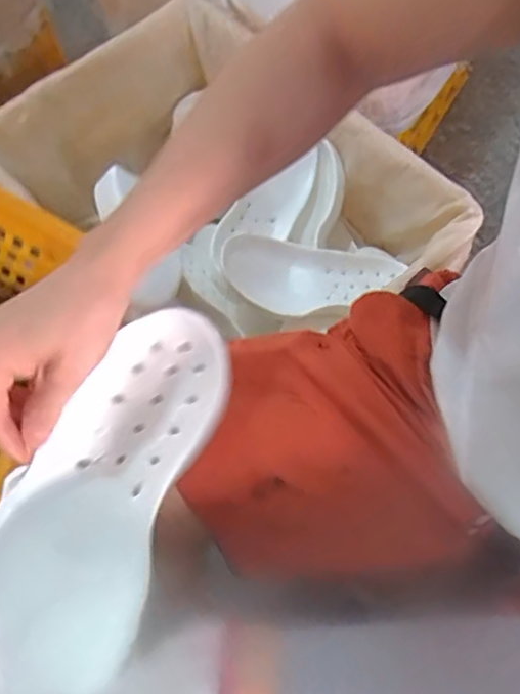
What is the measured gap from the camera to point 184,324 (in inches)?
17.46

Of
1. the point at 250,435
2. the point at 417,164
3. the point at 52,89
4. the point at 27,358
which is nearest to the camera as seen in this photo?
the point at 27,358

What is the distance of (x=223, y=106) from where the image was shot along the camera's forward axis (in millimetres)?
409

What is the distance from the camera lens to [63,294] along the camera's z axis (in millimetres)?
380

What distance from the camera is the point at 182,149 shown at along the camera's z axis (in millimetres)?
412

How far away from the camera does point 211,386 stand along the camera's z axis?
1.457ft

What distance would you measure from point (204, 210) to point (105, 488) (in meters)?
0.200

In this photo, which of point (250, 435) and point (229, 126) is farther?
point (250, 435)

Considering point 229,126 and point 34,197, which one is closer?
point 229,126

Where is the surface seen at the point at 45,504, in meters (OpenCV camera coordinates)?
(-0.143, 0.105, 0.414)

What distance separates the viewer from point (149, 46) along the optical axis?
1.101 m

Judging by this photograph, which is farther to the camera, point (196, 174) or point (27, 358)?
point (196, 174)

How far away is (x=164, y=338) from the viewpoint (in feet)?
1.484

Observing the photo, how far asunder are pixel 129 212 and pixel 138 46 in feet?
2.672

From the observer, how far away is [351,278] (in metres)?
0.931

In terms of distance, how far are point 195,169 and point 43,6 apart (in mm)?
1189

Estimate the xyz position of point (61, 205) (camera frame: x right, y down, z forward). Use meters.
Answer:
(-0.354, -0.253, 1.138)

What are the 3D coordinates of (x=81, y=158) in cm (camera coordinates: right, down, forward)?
(-31.3, -33.1, 112.0)

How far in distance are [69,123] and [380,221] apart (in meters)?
0.547

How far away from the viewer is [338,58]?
16.87 inches

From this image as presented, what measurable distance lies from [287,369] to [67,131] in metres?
0.745

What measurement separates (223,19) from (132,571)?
3.284 feet

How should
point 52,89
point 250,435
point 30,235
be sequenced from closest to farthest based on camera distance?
1. point 250,435
2. point 30,235
3. point 52,89
